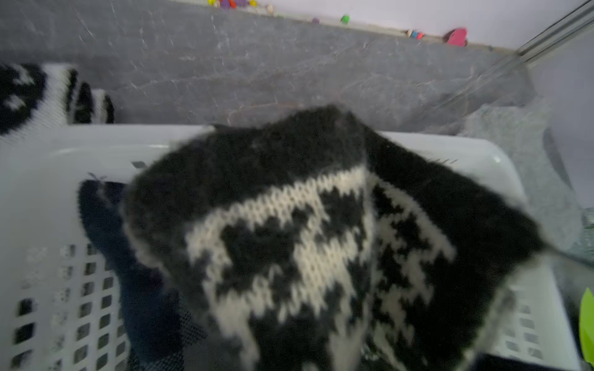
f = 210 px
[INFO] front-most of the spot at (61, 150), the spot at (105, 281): the spot at (61, 150)
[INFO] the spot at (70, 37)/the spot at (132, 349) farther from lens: the spot at (70, 37)
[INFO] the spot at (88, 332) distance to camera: 11.7 centimetres
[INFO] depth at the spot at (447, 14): 35.1 centimetres
